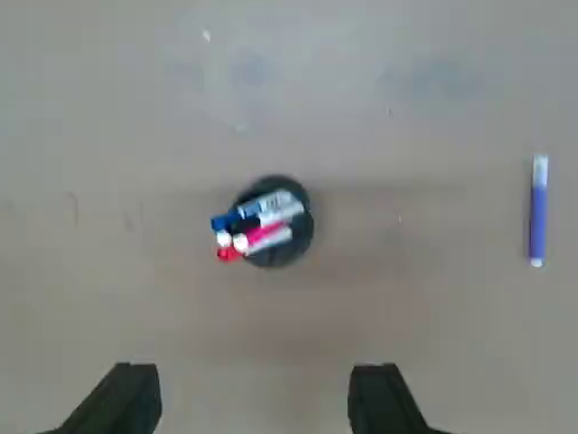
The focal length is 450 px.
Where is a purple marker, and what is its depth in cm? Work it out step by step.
Position in the image: (538, 210)
Endpoints: (535, 266), (541, 154)
Size in the image = √((541 − 535)² + (266 − 154)²) = 112 px
Actual size ≈ 13.9 cm
Distance = focal length × actual size ÷ size in the image = 450 × 13.9 ÷ 112 = 55.8 cm
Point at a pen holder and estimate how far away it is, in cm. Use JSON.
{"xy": [274, 226], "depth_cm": 47.9}
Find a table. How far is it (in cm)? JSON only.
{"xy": [55, 101], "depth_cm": 53.1}
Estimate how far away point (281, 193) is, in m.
0.497
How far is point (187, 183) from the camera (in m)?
0.549
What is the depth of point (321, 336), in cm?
59.5
